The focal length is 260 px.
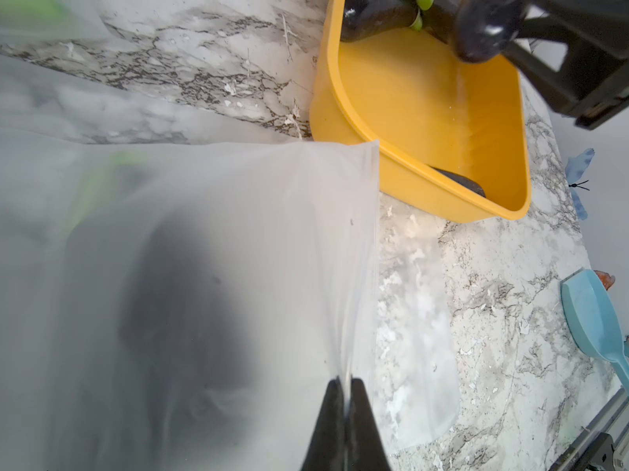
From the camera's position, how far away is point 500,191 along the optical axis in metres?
0.281

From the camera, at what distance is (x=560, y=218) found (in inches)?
17.52

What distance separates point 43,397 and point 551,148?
748mm

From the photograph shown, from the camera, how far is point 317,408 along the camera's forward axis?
7.32 inches

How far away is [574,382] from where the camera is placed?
0.354 metres

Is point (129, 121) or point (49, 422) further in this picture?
point (129, 121)

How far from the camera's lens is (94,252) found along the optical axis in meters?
0.160

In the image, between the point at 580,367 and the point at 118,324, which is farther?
the point at 580,367

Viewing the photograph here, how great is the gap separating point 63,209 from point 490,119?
41.9 centimetres

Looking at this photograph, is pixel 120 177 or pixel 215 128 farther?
pixel 215 128

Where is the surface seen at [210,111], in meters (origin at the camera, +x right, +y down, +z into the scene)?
(-0.076, -0.087, 0.208)

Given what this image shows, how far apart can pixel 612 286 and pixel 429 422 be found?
57.1 cm

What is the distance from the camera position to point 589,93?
0.511 ft

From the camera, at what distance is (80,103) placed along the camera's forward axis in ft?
0.574

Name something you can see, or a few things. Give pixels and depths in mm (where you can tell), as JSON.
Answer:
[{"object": "yellow tray", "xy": [428, 102], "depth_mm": 332}, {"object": "zip-top bag", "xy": [224, 245]}]

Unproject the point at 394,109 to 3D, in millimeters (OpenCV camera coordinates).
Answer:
(94, -136, 299)

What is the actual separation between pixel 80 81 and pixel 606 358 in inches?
27.78

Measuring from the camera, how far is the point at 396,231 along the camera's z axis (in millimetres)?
264
